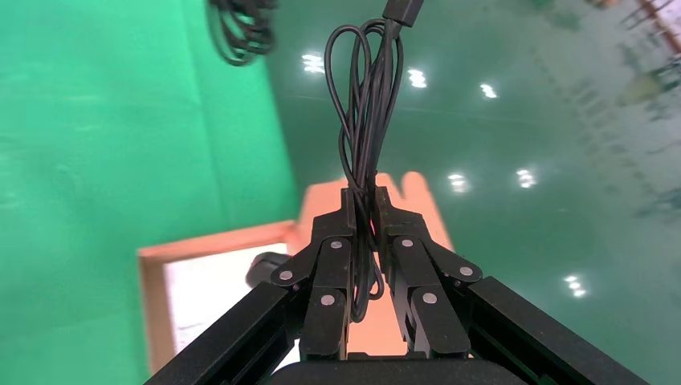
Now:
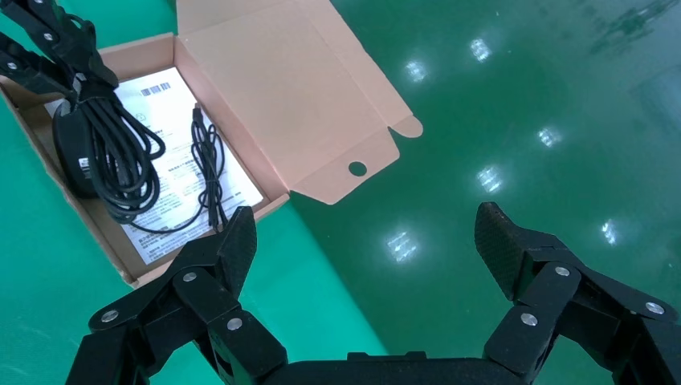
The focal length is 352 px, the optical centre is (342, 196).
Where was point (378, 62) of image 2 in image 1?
hidden
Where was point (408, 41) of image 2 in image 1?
[499, 254]
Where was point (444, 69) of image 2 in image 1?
[528, 292]
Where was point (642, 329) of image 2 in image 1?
on the gripper
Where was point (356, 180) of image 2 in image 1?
out of view
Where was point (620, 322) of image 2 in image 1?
on the gripper
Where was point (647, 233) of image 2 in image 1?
out of view
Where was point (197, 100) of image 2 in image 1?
hidden
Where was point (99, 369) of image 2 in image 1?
on the gripper
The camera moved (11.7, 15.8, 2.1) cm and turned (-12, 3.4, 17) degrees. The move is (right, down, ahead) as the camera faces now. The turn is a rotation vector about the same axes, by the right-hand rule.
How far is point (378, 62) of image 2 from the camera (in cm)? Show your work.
Match in image 1: hidden, so can't triangulate
Depth ≈ 55.1 cm
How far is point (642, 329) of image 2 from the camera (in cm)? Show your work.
Match in image 1: it moves with the camera, so can't triangulate
Depth ≈ 8.1 cm
